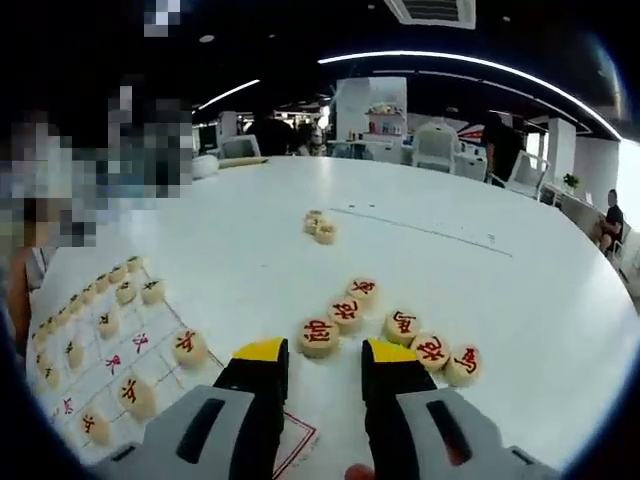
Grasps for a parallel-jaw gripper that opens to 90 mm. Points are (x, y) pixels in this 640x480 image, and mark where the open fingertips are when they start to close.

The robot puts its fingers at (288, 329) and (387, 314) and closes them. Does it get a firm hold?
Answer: No

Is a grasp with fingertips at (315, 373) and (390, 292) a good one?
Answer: No

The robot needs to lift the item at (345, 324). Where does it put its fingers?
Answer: [[292, 354], [381, 288]]

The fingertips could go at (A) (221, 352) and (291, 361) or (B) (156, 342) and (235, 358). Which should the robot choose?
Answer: B

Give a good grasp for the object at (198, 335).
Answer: [[167, 343], [219, 355]]

